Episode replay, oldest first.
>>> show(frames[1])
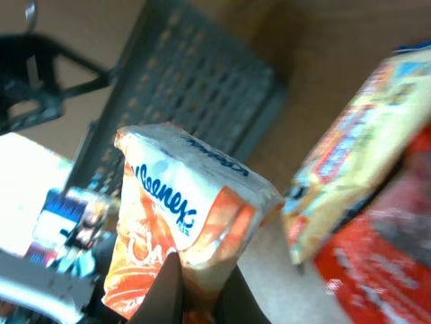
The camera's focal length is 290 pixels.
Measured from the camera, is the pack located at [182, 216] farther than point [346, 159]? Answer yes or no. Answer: No.
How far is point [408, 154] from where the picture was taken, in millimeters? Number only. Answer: 221
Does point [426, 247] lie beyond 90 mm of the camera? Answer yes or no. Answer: Yes.
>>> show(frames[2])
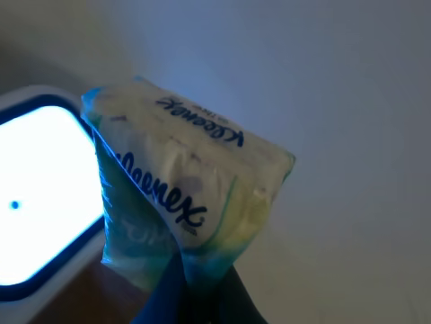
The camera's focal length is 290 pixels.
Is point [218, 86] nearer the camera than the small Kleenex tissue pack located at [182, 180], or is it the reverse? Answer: small Kleenex tissue pack located at [182, 180]
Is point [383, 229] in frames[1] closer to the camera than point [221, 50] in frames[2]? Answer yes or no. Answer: No.
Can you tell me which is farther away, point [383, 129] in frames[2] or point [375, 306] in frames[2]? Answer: point [375, 306] in frames[2]
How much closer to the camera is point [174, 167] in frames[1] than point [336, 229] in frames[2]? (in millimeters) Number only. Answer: 112
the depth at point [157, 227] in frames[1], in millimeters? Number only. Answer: 102
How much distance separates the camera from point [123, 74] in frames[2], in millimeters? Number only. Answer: 187
